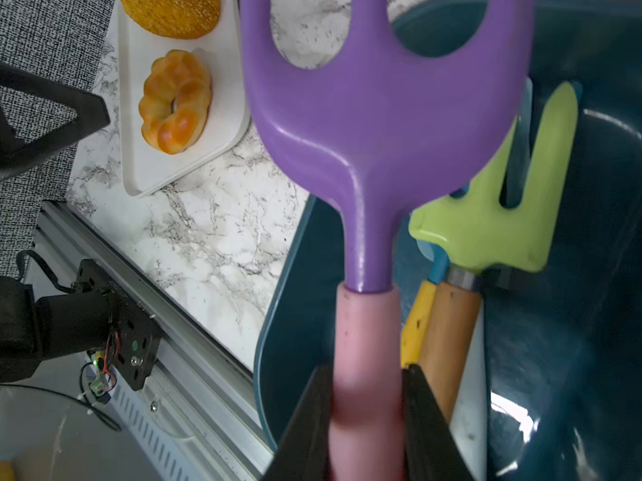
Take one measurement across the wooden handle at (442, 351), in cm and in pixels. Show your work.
Real span: about 2.2 cm
Opposite edges: (422, 346), (466, 357)
Apparent span = sqrt((466 - 422)^2 + (357 - 346)^2) = 45 px
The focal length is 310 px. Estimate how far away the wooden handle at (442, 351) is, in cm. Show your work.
Depth = focal length * real span / apparent span = 310 * 2.2 / 45 = 15.2 cm
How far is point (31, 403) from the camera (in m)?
0.48
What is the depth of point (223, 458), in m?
0.28
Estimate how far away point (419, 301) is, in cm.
17.1
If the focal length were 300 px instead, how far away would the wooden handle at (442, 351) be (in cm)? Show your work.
Depth = focal length * real span / apparent span = 300 * 2.2 / 45 = 14.7 cm
